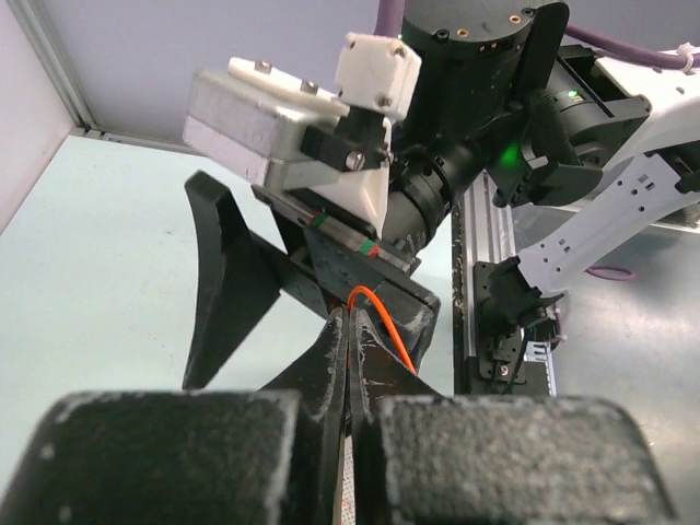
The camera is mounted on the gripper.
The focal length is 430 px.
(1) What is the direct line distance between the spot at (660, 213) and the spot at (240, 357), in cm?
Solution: roughly 52.2 cm
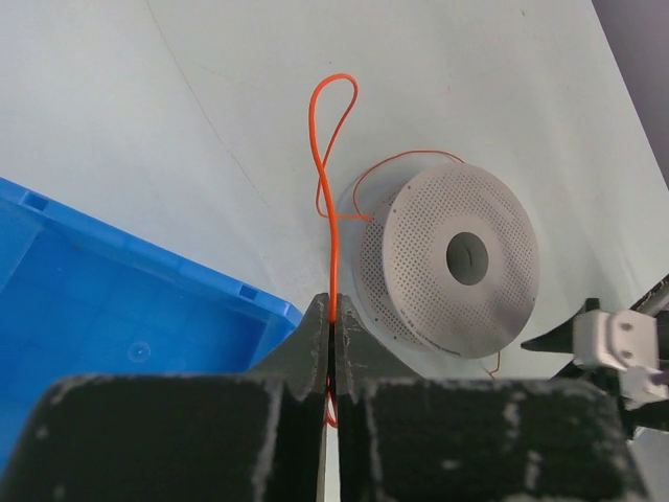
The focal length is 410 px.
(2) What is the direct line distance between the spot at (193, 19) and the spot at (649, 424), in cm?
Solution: roughly 55.0 cm
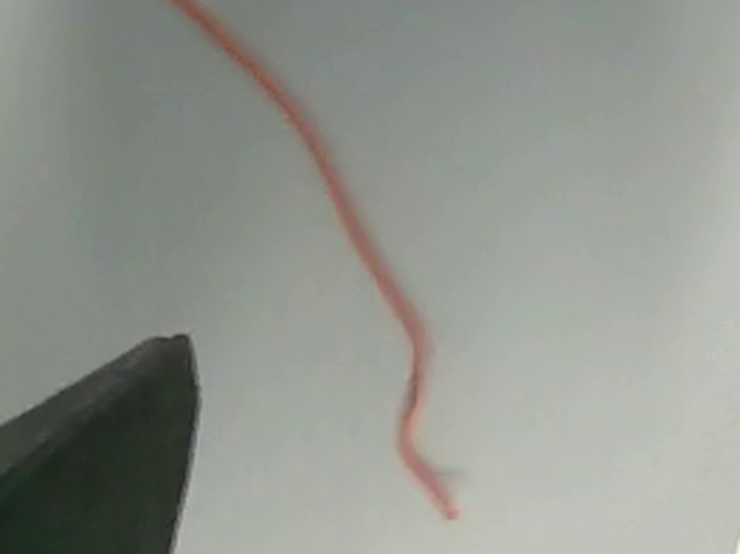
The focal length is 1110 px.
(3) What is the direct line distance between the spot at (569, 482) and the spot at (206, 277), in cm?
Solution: roughly 10.7 cm
